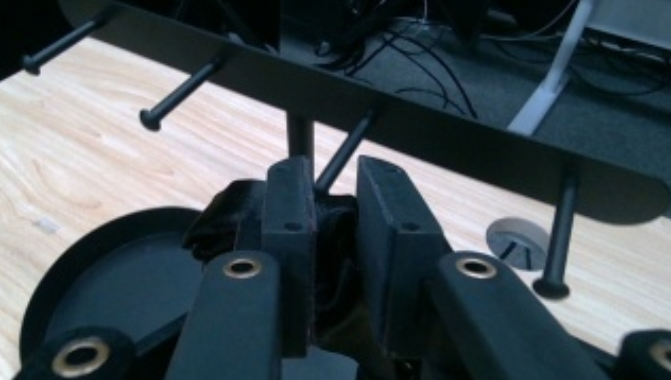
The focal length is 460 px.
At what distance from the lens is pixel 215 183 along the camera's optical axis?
389 millimetres

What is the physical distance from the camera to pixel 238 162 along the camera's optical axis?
407 millimetres

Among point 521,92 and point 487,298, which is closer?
point 487,298

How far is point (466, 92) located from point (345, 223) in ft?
5.17

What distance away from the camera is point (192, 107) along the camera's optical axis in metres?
0.46

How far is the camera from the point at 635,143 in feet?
4.75

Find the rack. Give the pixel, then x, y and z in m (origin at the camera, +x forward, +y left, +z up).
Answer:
(440, 139), at (0.156, -0.034, 0.017)

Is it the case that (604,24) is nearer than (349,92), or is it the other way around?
(349,92)

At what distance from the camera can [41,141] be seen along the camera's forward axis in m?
0.42

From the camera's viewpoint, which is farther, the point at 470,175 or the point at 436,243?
the point at 470,175

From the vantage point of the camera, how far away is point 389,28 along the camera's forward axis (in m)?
1.86

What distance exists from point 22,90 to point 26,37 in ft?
2.47

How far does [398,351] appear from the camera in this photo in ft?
0.28

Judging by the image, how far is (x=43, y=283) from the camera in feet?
0.93

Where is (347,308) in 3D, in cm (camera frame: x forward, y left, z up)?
(10.1, -0.2, -2.6)

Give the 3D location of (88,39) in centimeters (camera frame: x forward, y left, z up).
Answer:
(55.3, 31.3, 19.1)

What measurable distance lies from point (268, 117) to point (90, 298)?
23.1cm

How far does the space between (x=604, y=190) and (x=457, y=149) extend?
0.04m
